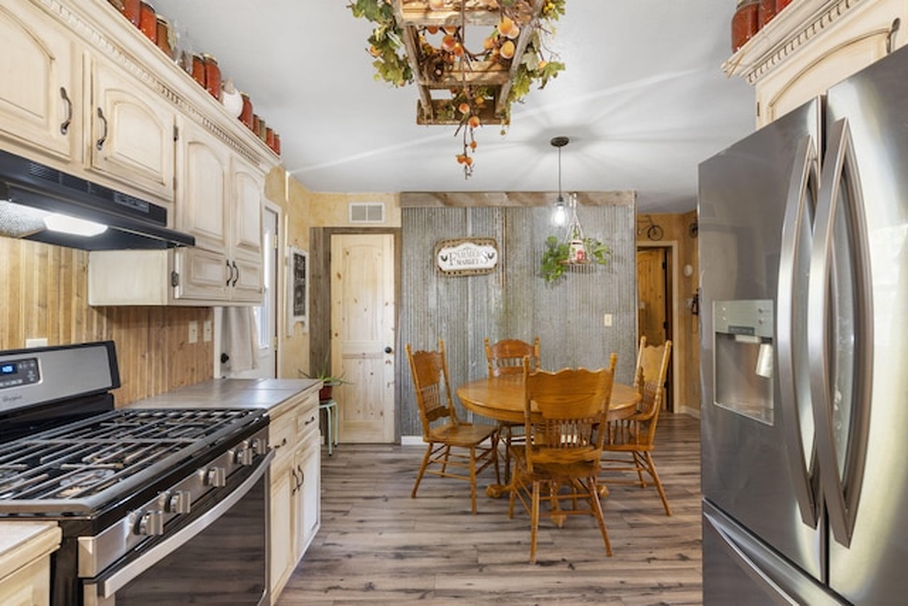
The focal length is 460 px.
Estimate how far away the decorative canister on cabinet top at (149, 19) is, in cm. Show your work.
Opposite edges: (142, 0), (154, 43)
Real span ≈ 15.6 cm
Apparent span = √((154 - 142)² + (43 - 0)²) = 45 px
Depth = focal length × real span / apparent span = 460 × 15.6 / 45 = 159.5 cm
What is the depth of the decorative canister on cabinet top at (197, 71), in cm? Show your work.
Opposite edges: (193, 55), (204, 87)
Real span ≈ 14.7 cm
Apparent span = √((204 - 193)² + (87 - 55)²) = 34 px
Depth = focal length × real span / apparent span = 460 × 14.7 / 34 = 198.9 cm
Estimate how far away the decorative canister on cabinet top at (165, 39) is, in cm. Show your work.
Opposite edges: (157, 14), (174, 58)
Real span ≈ 17.2 cm
Apparent span = √((174 - 157)² + (58 - 14)²) = 47 px
Depth = focal length × real span / apparent span = 460 × 17.2 / 47 = 168.3 cm
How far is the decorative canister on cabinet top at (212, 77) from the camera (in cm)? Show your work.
Opposite edges: (211, 56), (214, 98)
Real span ≈ 18.4 cm
Apparent span = √((214 - 211)² + (98 - 56)²) = 42 px
Depth = focal length × real span / apparent span = 460 × 18.4 / 42 = 201.5 cm
